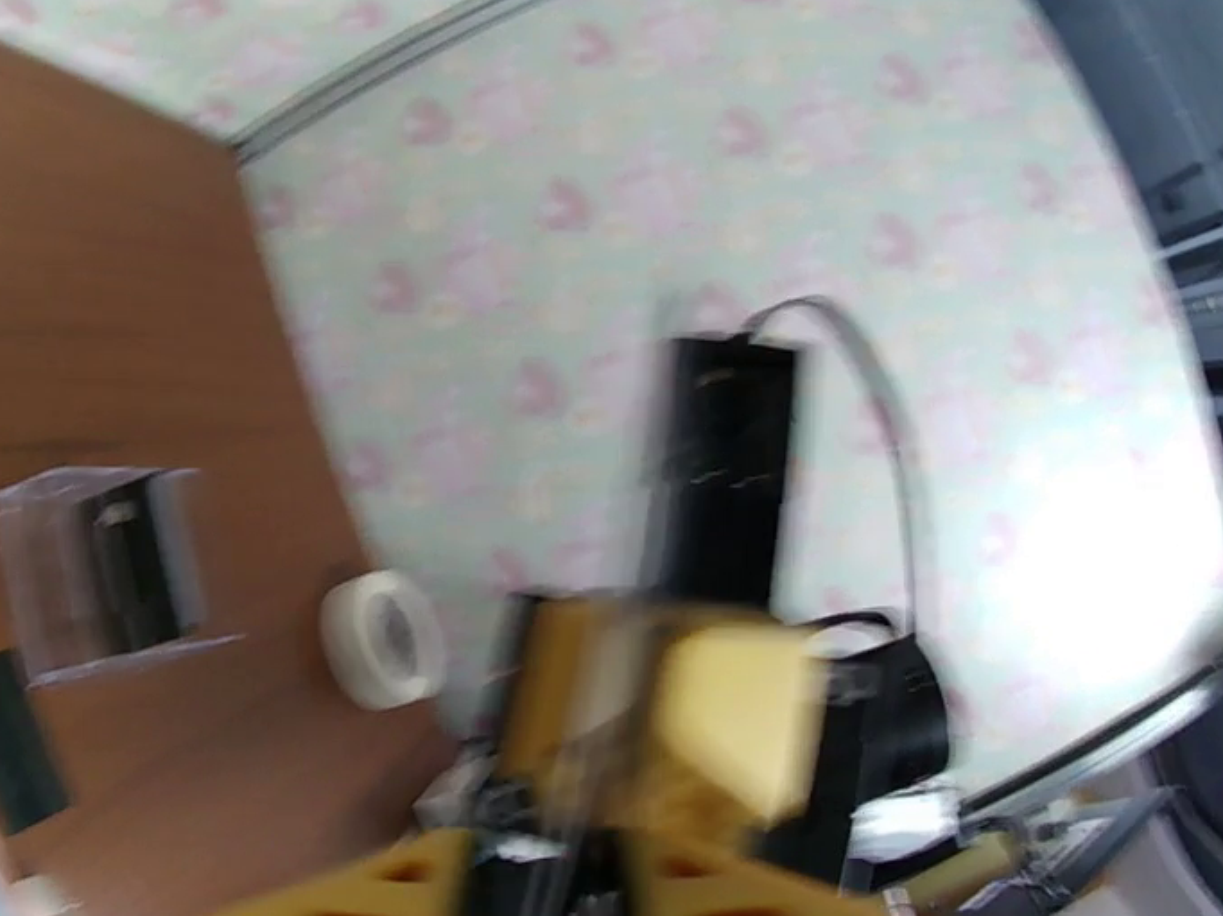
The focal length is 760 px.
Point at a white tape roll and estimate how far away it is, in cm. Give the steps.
Pixel: (382, 640)
Opposite edges: (362, 576), (404, 704)
Size in pixels = √((404 − 362)² + (704 − 576)²) = 135 px
Actual size ≈ 11.1 cm
Distance = focal length × actual size ÷ size in pixels = 760 × 11.1 ÷ 135 = 62.5 cm
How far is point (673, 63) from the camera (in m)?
0.708
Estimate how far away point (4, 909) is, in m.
0.213
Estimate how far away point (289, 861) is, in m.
0.423
